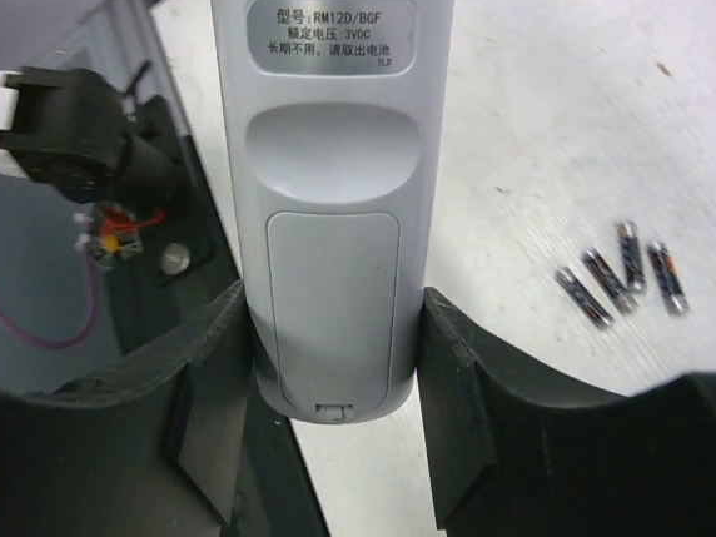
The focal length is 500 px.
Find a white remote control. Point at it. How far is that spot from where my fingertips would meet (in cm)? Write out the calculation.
Where the fingertips would meet: pixel (334, 297), depth ~ 14.9 cm
White remote control: pixel (331, 24), depth ~ 8.3 cm
Ahead = object depth - fingertip depth = 8.3 - 14.9 = -6.6 cm
Right of the fingertips ~ 0.1 cm
Down from the fingertips ~ -5.4 cm
Straight-line distance = sqrt(ahead**2 + right**2 + down**2) = sqrt((-6.6)**2 + 0.1**2 + (-5.4)**2) = 8.5 cm
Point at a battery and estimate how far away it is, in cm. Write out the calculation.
Position in the image: (592, 308)
Edge pixels: (559, 271), (608, 326)
Apparent span = sqrt((608 - 559)**2 + (326 - 271)**2) = 74 px
True span ~ 4.3 cm
Depth = focal length * true span / apparent span = 500 * 4.3 / 74 = 29.1 cm
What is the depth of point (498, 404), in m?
0.066
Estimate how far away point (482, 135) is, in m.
0.364
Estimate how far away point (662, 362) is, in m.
0.282
